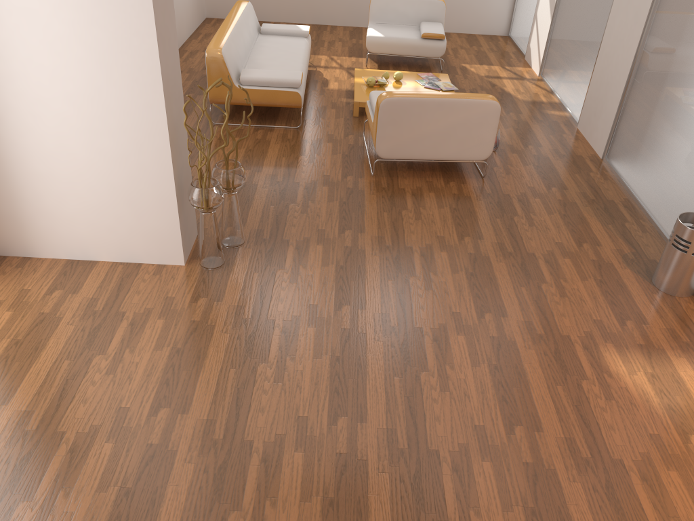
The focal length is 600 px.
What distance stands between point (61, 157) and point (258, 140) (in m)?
2.14

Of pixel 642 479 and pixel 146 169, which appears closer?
pixel 642 479

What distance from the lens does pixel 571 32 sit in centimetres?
613

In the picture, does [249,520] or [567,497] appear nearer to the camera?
[249,520]

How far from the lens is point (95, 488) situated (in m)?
2.36

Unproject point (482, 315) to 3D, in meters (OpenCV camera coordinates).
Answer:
(0.76, 0.31, 3.37)

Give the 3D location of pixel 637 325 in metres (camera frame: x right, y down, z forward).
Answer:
(1.63, 0.36, 3.37)

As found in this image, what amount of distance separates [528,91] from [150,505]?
5.79 meters

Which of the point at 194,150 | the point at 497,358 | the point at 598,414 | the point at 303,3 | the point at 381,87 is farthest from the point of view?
the point at 303,3

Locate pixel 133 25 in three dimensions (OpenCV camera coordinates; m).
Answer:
(-1.00, -1.10, 2.82)

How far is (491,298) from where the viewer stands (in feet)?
11.5

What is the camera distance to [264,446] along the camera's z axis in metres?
2.56

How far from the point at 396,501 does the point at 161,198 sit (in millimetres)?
2030

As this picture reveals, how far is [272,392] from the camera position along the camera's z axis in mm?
2818

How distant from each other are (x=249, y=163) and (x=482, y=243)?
77.5 inches

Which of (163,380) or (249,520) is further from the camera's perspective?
(163,380)

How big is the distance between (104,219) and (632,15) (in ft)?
14.0

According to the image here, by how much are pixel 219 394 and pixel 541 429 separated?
4.85 feet

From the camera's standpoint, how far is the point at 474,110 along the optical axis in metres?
4.40

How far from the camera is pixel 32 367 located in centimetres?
286

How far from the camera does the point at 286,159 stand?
488cm

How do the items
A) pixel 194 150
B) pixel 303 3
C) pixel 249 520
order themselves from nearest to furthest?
pixel 249 520, pixel 194 150, pixel 303 3

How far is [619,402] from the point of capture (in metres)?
2.88
